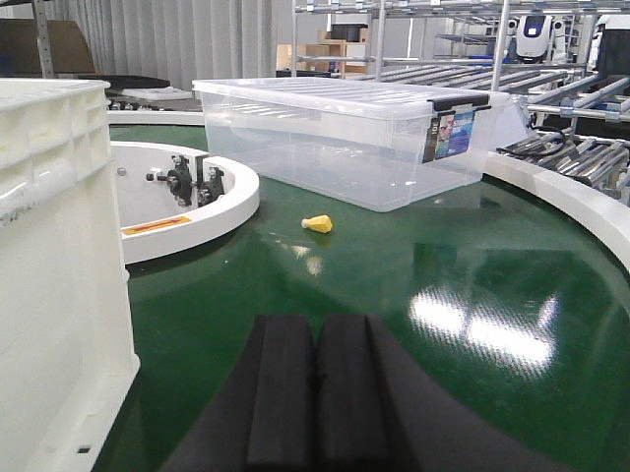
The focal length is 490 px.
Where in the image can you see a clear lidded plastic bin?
(345, 138)

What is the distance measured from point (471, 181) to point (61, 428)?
820 mm

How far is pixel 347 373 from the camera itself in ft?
0.315

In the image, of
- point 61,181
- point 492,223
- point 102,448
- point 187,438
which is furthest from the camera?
point 492,223

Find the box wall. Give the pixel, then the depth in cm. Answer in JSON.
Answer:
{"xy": [59, 247], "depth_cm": 29.0}

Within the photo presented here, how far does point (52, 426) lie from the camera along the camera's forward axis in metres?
0.300

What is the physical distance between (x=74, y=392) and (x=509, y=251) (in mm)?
543

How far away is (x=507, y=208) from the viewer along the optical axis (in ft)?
2.695

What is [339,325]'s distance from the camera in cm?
11.2

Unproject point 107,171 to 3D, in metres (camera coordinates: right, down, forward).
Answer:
(-0.139, -0.033, 0.330)

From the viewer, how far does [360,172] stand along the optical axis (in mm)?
806

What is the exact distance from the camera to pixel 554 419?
36.7 cm

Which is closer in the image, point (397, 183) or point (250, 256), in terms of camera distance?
point (250, 256)

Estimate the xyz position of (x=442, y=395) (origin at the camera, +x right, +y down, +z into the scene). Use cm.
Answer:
(2.3, 3.2, 8.9)

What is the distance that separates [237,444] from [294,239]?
1.963ft

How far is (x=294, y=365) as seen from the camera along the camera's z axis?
0.315ft

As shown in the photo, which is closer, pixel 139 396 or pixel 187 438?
pixel 187 438

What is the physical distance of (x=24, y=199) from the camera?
0.241 m
